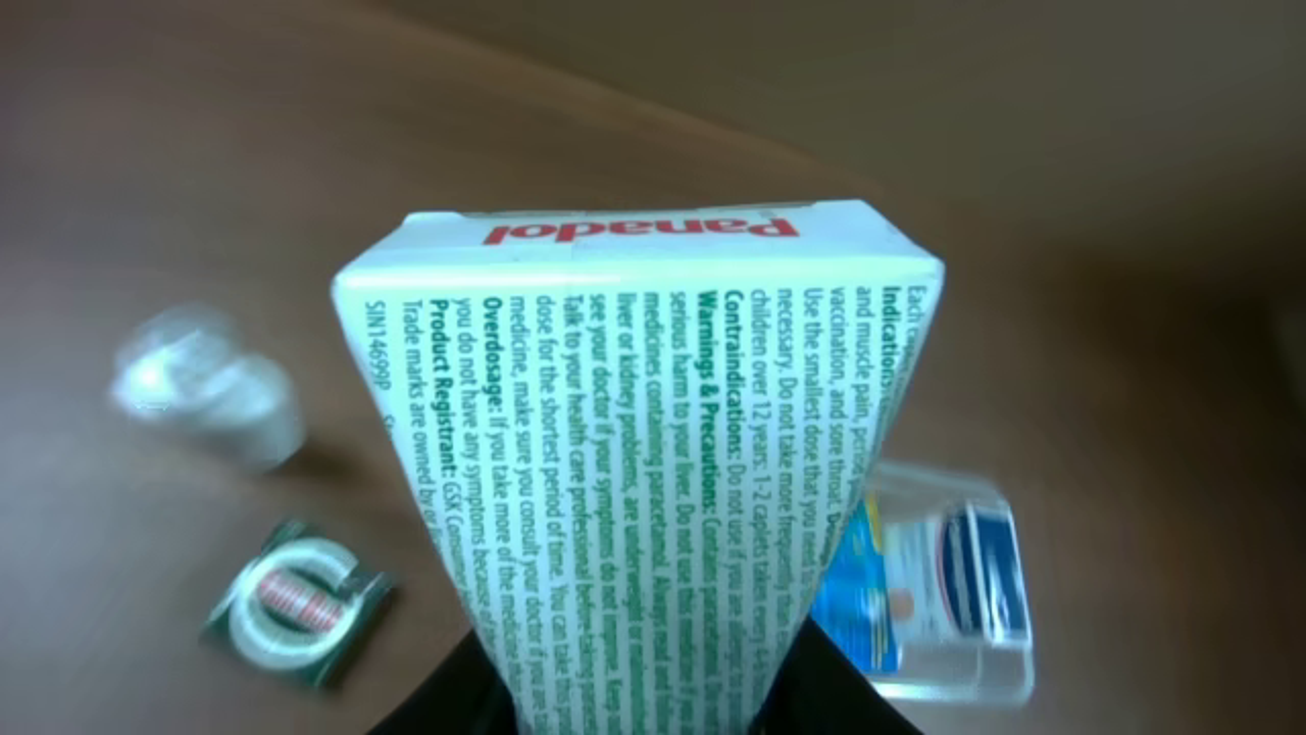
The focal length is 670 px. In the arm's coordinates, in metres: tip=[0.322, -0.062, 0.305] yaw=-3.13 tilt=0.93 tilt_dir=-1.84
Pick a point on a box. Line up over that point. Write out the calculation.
Box: at (637, 366)
Spot straight below the gripper: (647, 603)
Offset right in the picture ≈ -0.018 m
Offset up in the picture ≈ 0.015 m
Picture right, in the arm's axes = (cos(yaw), sin(yaw)) = (cos(-3.13), sin(-3.13)) = (-1.000, -0.012)
Picture up, in the arm's axes = (-sin(yaw), cos(yaw)) = (0.012, -1.000)
Move = offset right × picture right + offset up × picture up = -0.018 × (-1.000, -0.012) + 0.015 × (0.012, -1.000) = (0.018, -0.015) m
Target = tip + move = (0.322, -0.062) + (0.018, -0.015) = (0.340, -0.077) m
Distance to move = √(0.018² + (-0.015)²) = 0.023 m
Lined up before moving (within 0.02 m)? 0.023 ≥ 0.02, so no
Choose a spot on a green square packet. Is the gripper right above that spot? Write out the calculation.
Green square packet: at (292, 615)
Spot straight below the gripper: (647, 603)
Offset right in the picture ≈ -0.080 m
Offset up in the picture ≈ 0.012 m
Picture right, in the arm's axes = (cos(yaw), sin(yaw)) = (cos(-3.13), sin(-3.13)) = (-1.000, -0.012)
Picture up, in the arm's axes = (-sin(yaw), cos(yaw)) = (0.012, -1.000)
Move = offset right × picture right + offset up × picture up = -0.080 × (-1.000, -0.012) + 0.012 × (0.012, -1.000) = (0.080, -0.011) m
Target = tip + move = (0.322, -0.062) + (0.080, -0.011) = (0.402, -0.073) m
Distance to move = √(0.080² + (-0.011)²) = 0.081 m
Lined up (within 0.02 m)? 0.081 ≥ 0.02, so no
